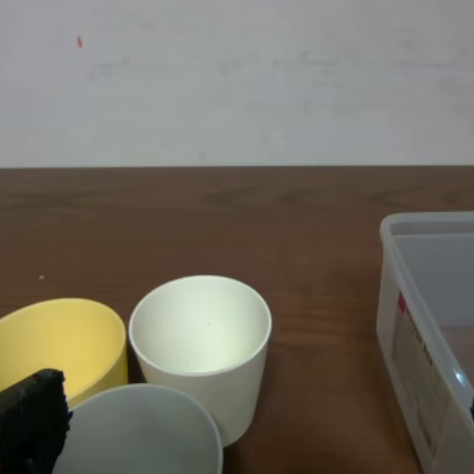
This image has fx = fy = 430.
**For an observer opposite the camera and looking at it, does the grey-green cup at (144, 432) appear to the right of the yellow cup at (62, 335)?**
no

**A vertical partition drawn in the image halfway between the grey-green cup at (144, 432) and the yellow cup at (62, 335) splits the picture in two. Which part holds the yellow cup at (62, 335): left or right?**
left

